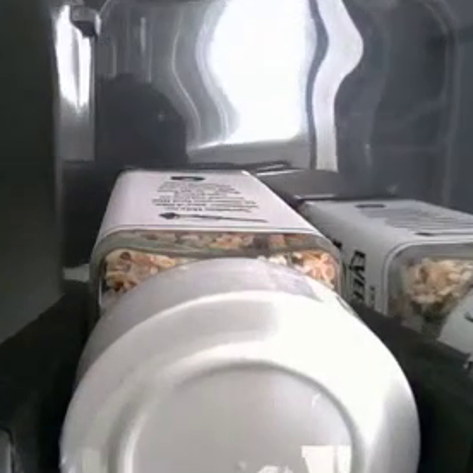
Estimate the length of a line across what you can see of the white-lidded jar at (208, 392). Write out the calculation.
Actual size ~ 4.0 cm
Edge pixels: (76, 392), (410, 392)
Size in the image = 410 - 76 = 334 px
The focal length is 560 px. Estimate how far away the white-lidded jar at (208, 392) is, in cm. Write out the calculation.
Depth = focal length * actual size / size in the image = 560 * 4.0 / 334 = 6.7 cm
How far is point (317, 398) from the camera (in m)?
0.06
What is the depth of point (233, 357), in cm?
6.2
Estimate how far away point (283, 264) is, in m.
0.09
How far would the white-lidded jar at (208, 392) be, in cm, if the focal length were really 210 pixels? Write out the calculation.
Depth = focal length * actual size / size in the image = 210 * 4.0 / 334 = 2.5 cm
